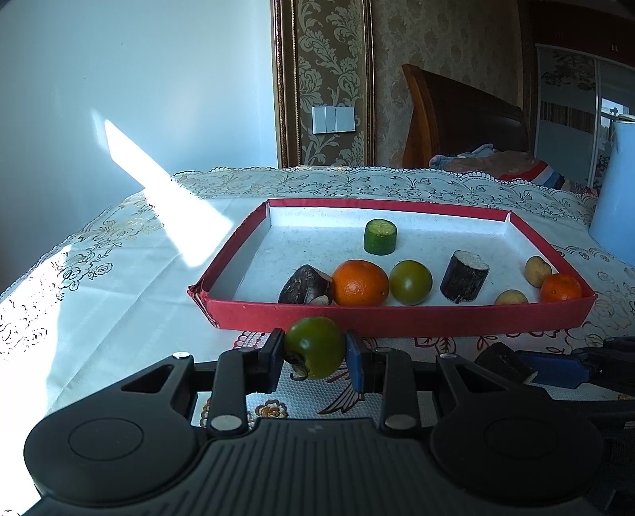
Is the green tomato seen at (x=317, y=345) more than 7 cm wide, edge to edge? Answer yes or no.
No

Given the green tomato seen at (x=317, y=345) and the red tray seen at (x=397, y=317), return the one closer to the camera.
The green tomato

What's the distance between the red tray seen at (x=397, y=317) and the wooden headboard seen at (x=464, y=118)?
150 cm

Camera-to-wooden headboard seen at (x=464, y=118) range?
124 cm

